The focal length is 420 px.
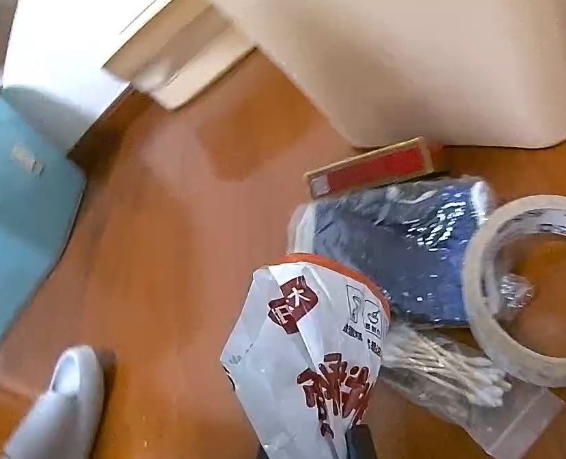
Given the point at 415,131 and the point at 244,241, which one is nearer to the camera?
the point at 415,131

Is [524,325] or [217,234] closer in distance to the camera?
[524,325]

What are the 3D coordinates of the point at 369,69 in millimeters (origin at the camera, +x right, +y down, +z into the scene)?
(55, -110, 266)

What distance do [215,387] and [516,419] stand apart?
229 mm

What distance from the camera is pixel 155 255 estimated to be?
50.1cm

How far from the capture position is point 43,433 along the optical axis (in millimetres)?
335

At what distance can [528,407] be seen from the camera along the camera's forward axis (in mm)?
166

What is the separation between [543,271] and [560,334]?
0.04 m

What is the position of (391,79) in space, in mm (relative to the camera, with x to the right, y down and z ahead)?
(68, -103, 264)

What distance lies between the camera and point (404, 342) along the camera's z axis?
0.21 m

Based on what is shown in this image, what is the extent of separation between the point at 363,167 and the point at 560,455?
199mm

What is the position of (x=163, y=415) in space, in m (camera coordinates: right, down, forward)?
(-0.110, 0.160, 0.339)

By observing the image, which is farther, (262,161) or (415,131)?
(262,161)

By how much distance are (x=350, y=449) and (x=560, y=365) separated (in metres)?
0.11

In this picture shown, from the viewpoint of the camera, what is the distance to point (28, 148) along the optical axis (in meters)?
0.85

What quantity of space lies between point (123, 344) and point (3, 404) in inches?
19.02

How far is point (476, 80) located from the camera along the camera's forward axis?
22.4cm

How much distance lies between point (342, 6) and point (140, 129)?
760 mm

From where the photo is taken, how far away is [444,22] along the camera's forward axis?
0.657 feet

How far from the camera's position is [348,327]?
11.7cm

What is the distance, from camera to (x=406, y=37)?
0.734 feet

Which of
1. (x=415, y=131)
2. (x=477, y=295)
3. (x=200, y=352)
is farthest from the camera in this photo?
(x=200, y=352)

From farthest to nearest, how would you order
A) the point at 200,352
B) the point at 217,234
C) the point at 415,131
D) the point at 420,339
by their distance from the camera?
the point at 217,234 > the point at 200,352 > the point at 415,131 > the point at 420,339
